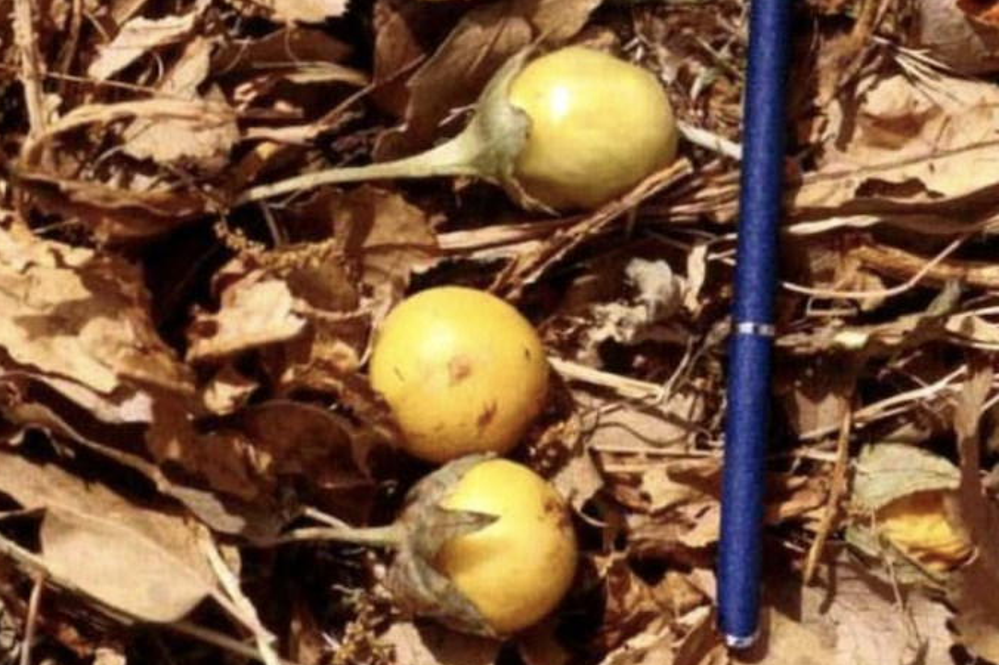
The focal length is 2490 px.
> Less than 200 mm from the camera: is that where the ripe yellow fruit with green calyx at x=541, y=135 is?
No
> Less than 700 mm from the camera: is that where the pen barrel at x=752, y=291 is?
Yes
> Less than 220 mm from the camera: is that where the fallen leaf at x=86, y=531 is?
No
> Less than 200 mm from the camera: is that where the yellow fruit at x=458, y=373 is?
No
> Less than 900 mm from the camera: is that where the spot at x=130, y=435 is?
Yes
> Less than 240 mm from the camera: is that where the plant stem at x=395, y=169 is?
No
